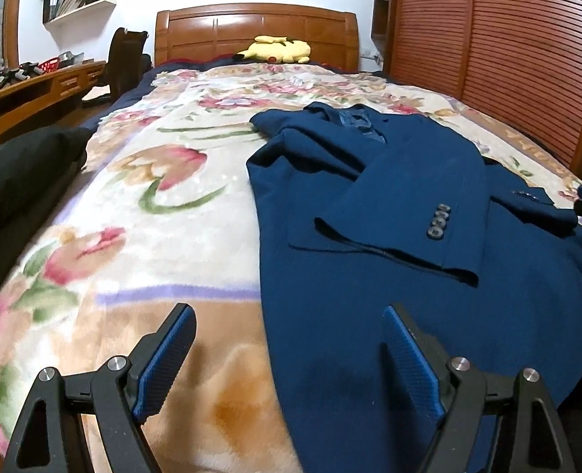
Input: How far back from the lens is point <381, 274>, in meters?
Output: 0.168 m
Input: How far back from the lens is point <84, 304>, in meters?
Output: 0.139 m
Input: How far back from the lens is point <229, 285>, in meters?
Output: 0.169 m
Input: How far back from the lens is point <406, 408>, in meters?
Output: 0.098 m
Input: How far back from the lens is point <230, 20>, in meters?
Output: 1.368 m
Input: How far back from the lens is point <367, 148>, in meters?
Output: 0.307 m
